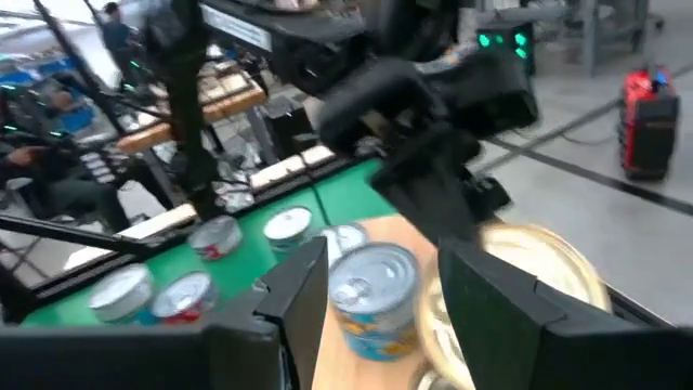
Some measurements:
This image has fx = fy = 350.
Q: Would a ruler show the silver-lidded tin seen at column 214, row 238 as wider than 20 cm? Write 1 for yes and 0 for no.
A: 0
